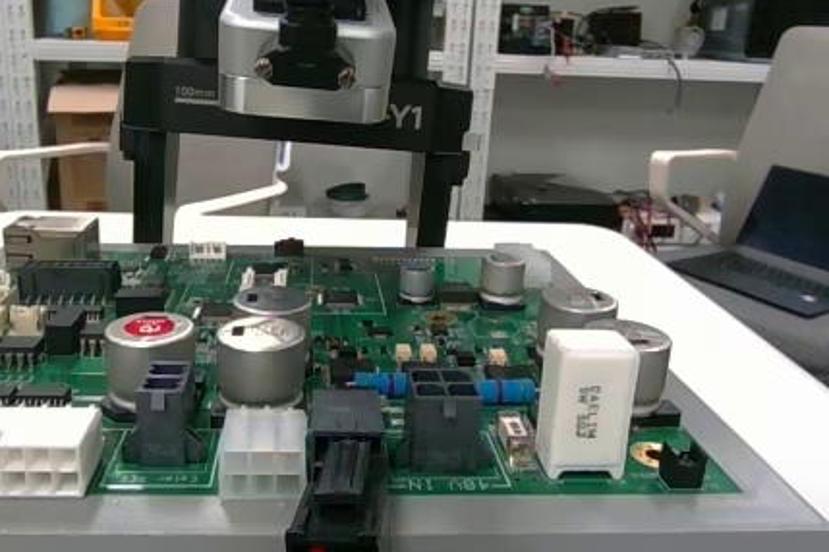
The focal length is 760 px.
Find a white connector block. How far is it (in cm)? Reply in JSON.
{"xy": [250, 454], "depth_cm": 12.7}
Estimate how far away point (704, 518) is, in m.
0.12
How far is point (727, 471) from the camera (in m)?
0.14
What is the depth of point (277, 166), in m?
1.25
